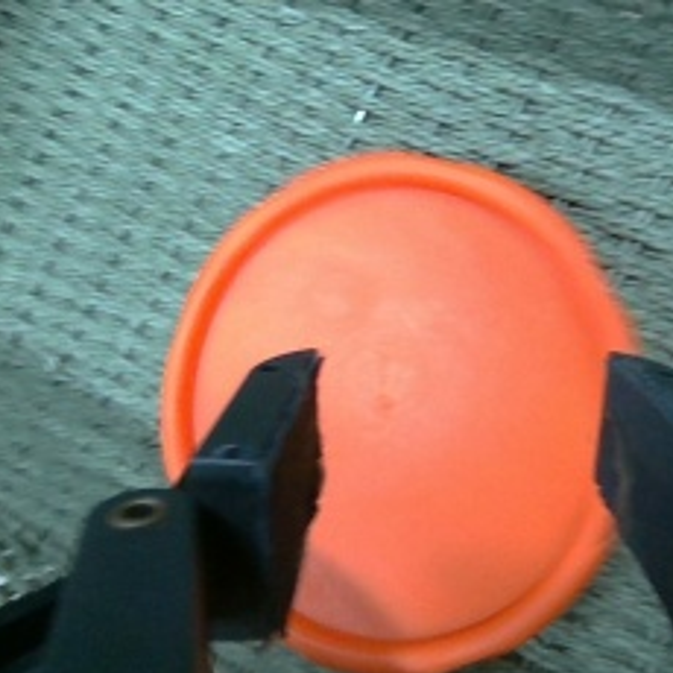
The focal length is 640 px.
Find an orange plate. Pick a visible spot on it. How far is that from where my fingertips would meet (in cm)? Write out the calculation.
Where the fingertips would meet: at (447, 388), depth: about 11.2 cm
Orange plate: at (405, 264), depth: about 19.0 cm
Ahead = object depth - fingertip depth = 19.0 - 11.2 = 7.8 cm
Right of the fingertips: about -0.6 cm
Down from the fingertips: about -3.2 cm
Straight-line distance = sqrt(ahead^2 + right^2 + down^2) = sqrt(7.8^2 + (-0.6)^2 + (-3.2)^2) = 8.5 cm
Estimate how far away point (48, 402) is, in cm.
24.3
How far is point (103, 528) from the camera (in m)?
0.07
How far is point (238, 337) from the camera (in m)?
0.20
